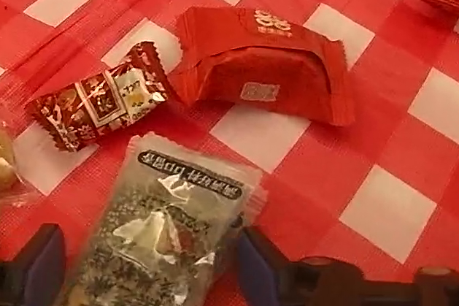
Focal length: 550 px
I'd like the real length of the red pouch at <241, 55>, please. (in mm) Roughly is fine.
63
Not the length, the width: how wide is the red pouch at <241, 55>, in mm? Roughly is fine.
33
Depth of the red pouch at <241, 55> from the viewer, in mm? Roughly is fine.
183
